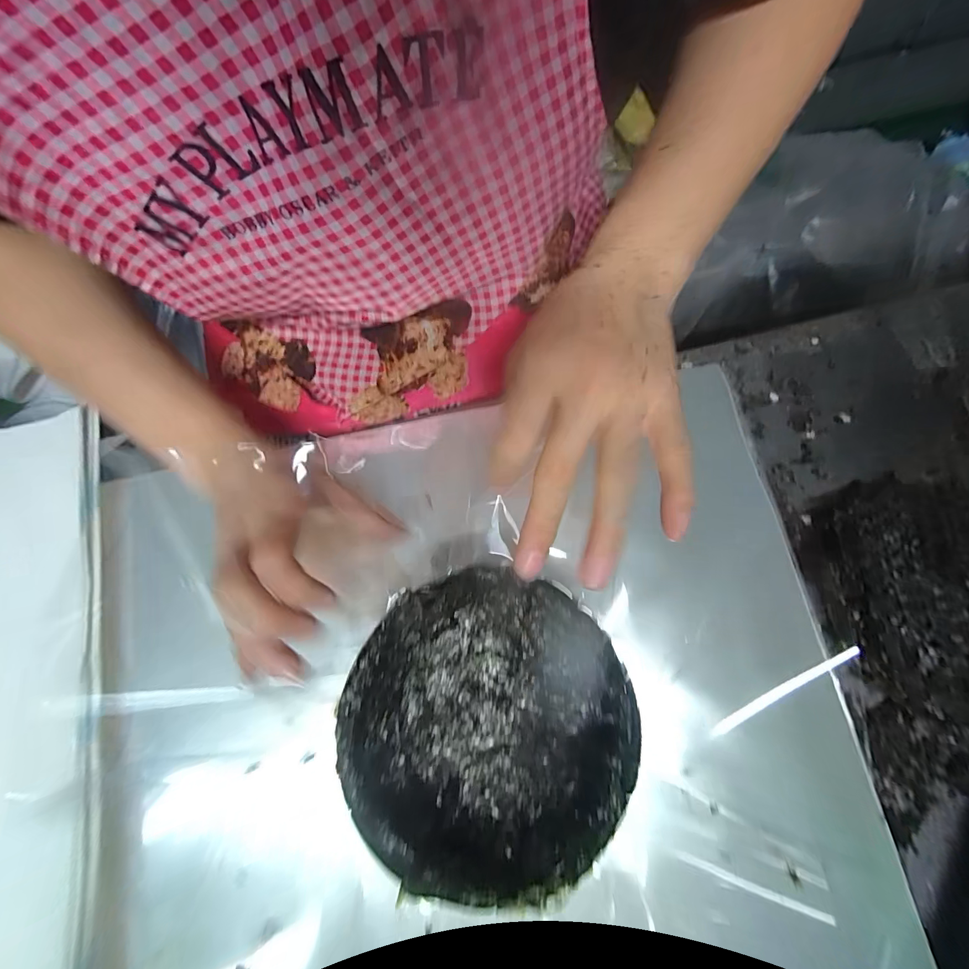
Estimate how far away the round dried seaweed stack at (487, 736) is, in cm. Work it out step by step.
Edge pixels: (487, 563), (487, 907)
True size ~ 21.9 cm
Size in pixels = 907 - 563 = 344 px
Focal length ~ 420 px
Depth = focal length * true size / size in pixels = 420 * 21.9 / 344 = 26.7 cm
